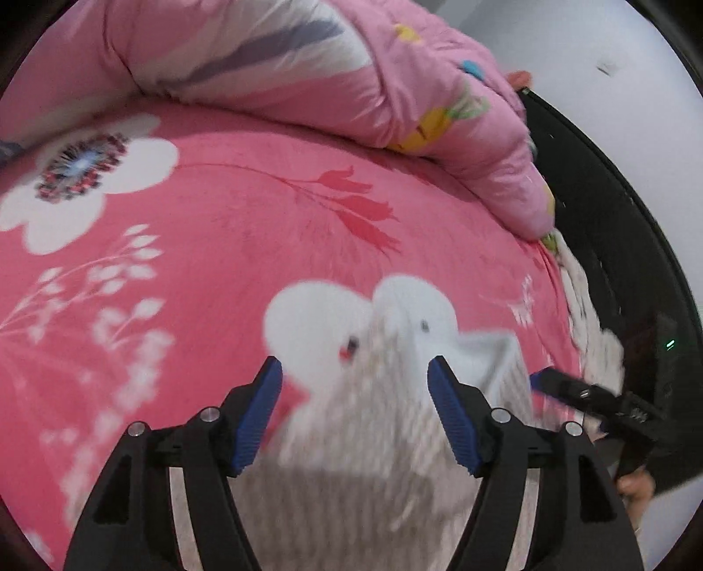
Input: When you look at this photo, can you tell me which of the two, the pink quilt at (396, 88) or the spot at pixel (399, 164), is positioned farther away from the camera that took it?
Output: The spot at pixel (399, 164)
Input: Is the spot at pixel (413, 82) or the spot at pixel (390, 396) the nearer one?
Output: The spot at pixel (390, 396)
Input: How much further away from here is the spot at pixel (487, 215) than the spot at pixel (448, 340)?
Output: Approximately 24 centimetres
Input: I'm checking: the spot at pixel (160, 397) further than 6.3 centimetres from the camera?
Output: Yes
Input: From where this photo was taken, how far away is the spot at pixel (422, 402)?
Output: Approximately 19 centimetres
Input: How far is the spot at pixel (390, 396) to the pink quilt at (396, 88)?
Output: Approximately 38 centimetres
